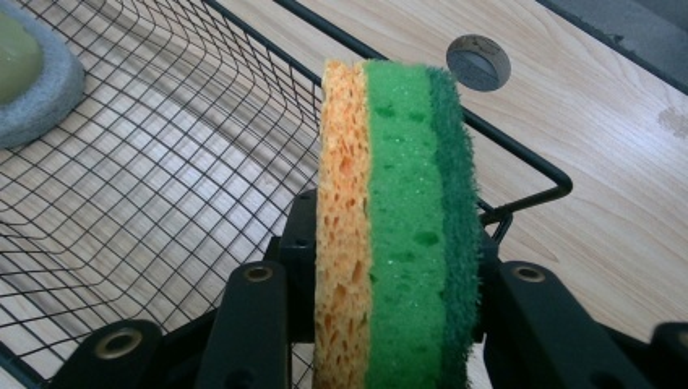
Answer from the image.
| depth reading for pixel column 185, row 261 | 196 mm |
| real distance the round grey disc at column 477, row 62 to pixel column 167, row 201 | 242 mm |
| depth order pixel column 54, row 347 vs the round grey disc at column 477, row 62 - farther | the round grey disc at column 477, row 62 |
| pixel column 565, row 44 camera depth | 272 mm |
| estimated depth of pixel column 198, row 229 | 202 mm |
